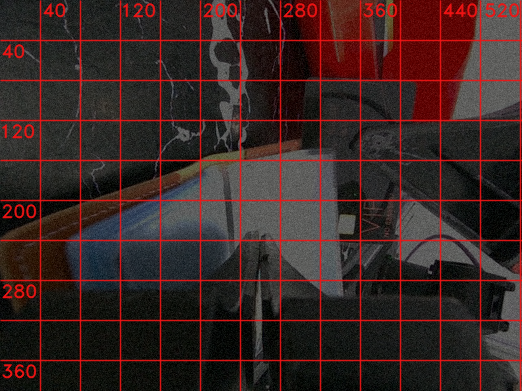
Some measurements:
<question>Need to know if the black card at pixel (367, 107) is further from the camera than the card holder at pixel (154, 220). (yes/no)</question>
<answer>yes</answer>
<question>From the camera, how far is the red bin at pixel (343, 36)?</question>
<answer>151 mm</answer>
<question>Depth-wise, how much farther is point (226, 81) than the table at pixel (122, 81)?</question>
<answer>40 mm</answer>
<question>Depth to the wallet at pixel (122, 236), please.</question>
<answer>85 mm</answer>
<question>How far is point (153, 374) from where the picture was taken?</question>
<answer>29 mm</answer>
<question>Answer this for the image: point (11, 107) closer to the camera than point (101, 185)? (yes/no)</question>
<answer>yes</answer>
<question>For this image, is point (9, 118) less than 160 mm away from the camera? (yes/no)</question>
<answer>yes</answer>
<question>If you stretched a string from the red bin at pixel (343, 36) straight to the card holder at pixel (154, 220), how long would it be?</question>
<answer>123 mm</answer>
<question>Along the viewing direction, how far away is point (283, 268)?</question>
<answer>99 mm</answer>
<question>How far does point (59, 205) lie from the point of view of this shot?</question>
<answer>91 mm</answer>
